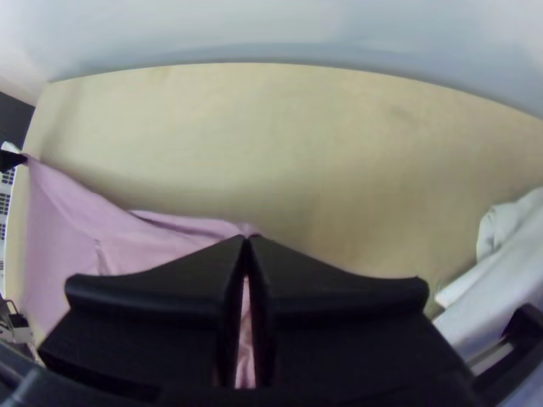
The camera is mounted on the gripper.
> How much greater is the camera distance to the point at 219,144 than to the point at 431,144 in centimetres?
Roughly 6.5cm farther from the camera.
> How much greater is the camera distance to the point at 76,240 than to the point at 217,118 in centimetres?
Roughly 6.3cm farther from the camera.
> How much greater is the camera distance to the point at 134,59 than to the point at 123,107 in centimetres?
Roughly 5.5cm farther from the camera.
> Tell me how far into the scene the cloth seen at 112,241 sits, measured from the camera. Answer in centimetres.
28.4cm.
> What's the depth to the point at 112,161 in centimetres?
I'd estimate 30.8cm.
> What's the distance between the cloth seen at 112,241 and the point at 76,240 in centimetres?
Looks like 11.0cm.
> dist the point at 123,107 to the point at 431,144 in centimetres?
approx 38.8cm
